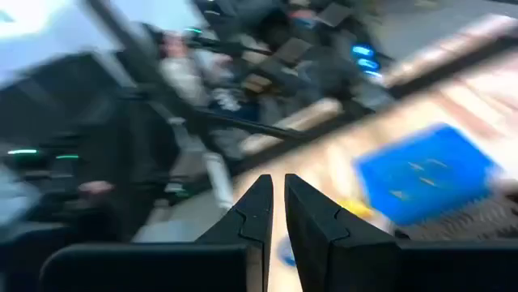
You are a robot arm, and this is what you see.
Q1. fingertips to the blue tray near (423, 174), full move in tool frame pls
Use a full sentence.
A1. The gripper should go 22.6 centimeters to the right, 11.7 centimeters down and 23.8 centimeters forward.

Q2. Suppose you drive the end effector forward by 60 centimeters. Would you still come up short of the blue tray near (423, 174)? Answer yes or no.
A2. no

